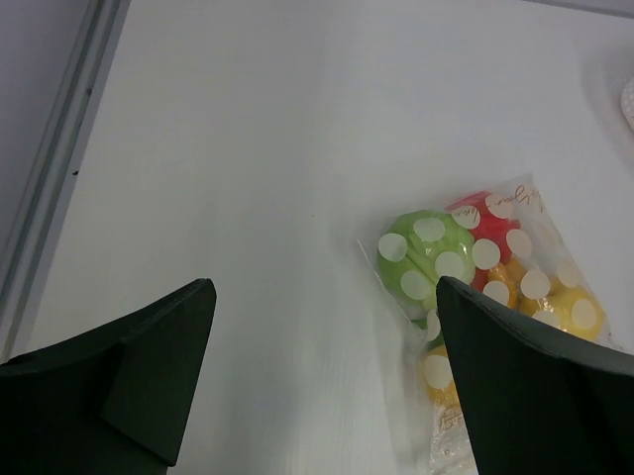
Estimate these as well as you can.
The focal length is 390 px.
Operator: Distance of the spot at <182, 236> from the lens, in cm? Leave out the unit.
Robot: 42.3
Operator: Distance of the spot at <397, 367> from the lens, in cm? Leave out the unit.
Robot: 40.8
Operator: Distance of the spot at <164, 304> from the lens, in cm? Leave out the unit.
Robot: 11.1
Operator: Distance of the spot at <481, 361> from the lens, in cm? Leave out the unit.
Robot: 10.5
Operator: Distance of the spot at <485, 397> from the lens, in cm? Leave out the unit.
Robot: 10.2
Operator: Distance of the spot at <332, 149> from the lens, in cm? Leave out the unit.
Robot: 47.4
